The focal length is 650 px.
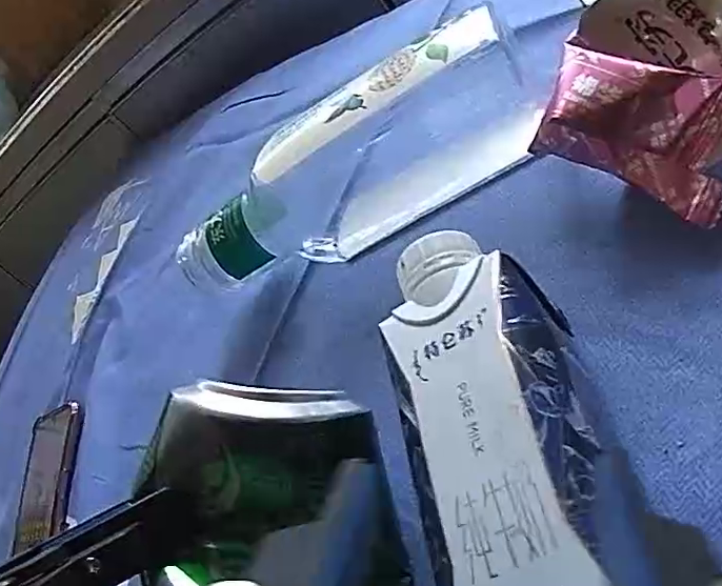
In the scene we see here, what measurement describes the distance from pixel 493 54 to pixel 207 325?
22.7cm

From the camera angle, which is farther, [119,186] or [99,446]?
[119,186]

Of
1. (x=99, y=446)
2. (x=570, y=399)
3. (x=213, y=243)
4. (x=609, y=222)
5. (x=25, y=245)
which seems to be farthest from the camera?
(x=25, y=245)

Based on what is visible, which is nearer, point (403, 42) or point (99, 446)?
point (99, 446)

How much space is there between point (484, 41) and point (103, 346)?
36.1cm

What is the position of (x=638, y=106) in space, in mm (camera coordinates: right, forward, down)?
(90, 194, -63)

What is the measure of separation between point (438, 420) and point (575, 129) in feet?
0.392

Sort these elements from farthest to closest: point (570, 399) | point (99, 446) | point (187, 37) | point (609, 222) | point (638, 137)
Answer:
point (187, 37)
point (99, 446)
point (609, 222)
point (638, 137)
point (570, 399)

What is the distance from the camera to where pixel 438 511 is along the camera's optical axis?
0.140 metres

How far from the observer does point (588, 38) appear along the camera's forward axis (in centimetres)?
22.1

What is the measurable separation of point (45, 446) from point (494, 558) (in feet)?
1.364

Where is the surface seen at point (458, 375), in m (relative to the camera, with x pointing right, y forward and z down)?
(0.023, 0.155, 0.020)

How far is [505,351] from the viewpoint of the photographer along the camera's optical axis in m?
0.148

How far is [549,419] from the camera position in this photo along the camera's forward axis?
5.34 inches

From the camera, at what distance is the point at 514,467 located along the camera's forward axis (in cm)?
13.2

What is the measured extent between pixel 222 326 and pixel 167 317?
0.253ft

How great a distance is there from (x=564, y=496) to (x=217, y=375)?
9.62 inches

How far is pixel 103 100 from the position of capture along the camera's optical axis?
0.787 meters

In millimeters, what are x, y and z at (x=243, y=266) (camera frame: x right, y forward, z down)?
(-59, 319, -13)

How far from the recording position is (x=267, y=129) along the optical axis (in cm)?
49.6

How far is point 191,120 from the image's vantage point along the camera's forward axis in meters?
0.681

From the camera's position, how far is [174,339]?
39.3cm

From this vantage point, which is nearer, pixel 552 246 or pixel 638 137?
pixel 638 137
